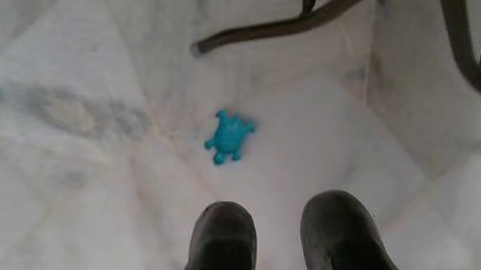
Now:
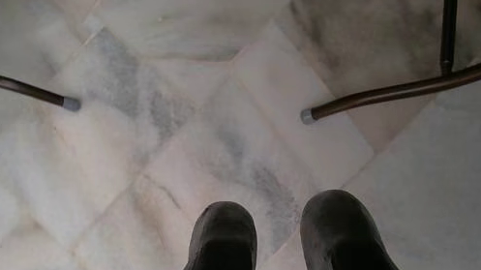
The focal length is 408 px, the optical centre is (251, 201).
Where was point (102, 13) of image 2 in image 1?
out of view
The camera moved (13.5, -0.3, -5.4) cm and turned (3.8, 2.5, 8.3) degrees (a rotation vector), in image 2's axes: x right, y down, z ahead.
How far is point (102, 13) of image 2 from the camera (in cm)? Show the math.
Match in image 1: out of view, so can't triangulate
Estimated depth ≈ 81.6 cm
